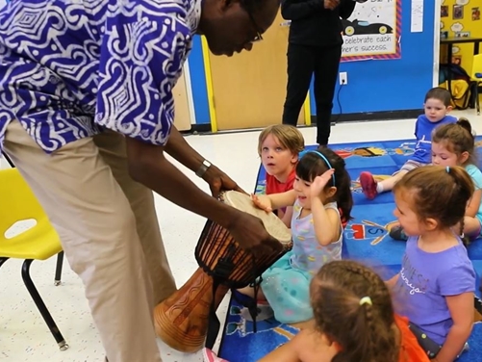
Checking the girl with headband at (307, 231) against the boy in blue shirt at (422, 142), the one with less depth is the girl with headband.
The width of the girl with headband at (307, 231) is thirty-one centimetres.
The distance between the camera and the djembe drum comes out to one hundred eighty-four centimetres.
